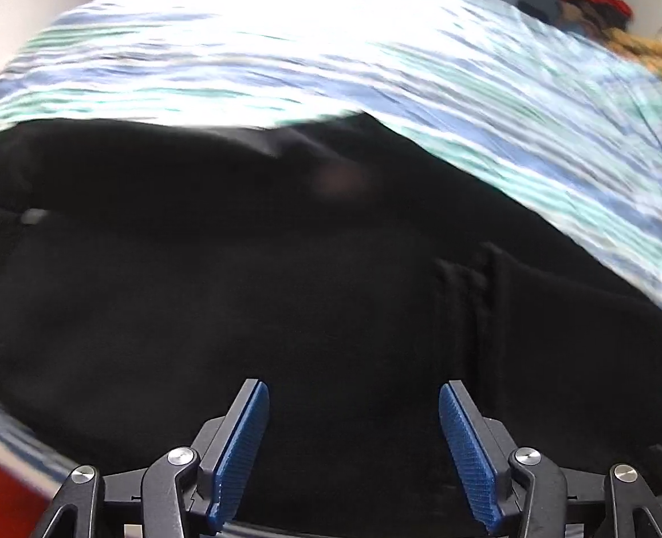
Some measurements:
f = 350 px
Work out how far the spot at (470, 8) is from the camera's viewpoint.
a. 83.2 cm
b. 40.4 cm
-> a
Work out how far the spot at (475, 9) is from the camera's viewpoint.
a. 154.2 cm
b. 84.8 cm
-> b
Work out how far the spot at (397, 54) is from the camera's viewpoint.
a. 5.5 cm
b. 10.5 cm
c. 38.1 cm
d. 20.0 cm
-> c
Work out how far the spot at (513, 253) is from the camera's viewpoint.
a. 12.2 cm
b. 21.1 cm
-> b
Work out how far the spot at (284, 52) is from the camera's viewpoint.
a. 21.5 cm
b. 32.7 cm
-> b
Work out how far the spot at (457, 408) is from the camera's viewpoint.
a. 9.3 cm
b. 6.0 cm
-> a
